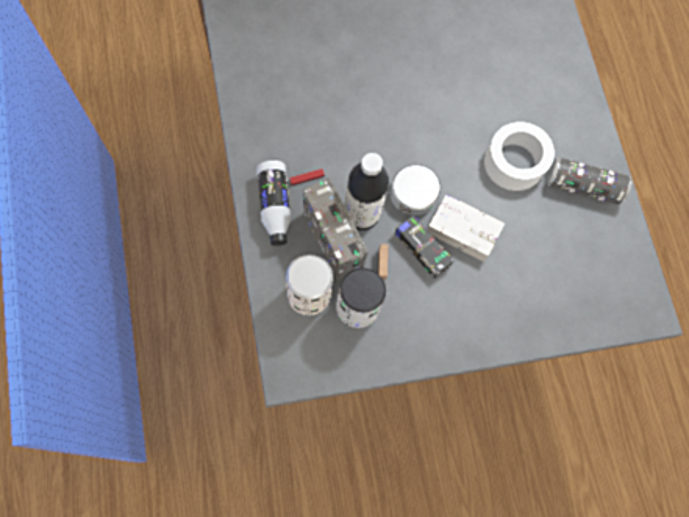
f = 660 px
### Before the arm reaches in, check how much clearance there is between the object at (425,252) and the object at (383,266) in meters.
0.031m

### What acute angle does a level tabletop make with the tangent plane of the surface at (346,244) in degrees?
0 deg

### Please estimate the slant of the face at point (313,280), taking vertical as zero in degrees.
90 deg

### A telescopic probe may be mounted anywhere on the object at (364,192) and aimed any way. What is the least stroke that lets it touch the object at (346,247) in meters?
0.013m

